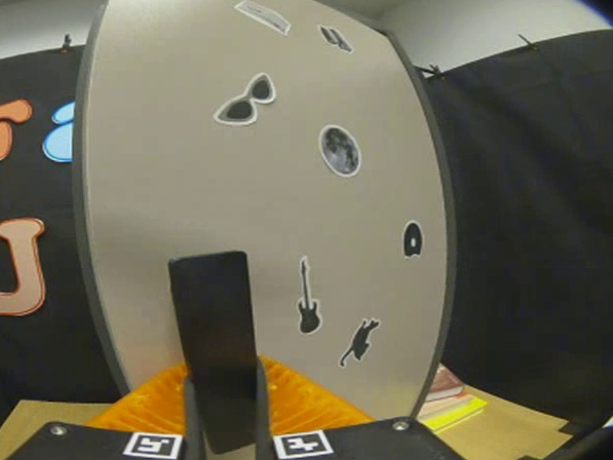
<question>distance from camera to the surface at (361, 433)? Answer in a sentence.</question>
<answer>The distance between the lens and the surface at (361, 433) is 6.9 cm.</answer>
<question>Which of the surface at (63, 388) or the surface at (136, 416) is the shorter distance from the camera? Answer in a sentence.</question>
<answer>Comparing the surface at (63, 388) with the surface at (136, 416), the nearer to the camera is the surface at (136, 416).</answer>
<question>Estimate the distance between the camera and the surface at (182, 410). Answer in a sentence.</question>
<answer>The surface at (182, 410) lies at roughly 8.4 cm from the camera.</answer>
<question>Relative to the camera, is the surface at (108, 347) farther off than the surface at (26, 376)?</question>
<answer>no</answer>
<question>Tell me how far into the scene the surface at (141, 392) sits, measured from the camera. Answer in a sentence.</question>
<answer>Seen from the camera, the surface at (141, 392) lies at a depth of 9.1 cm.</answer>
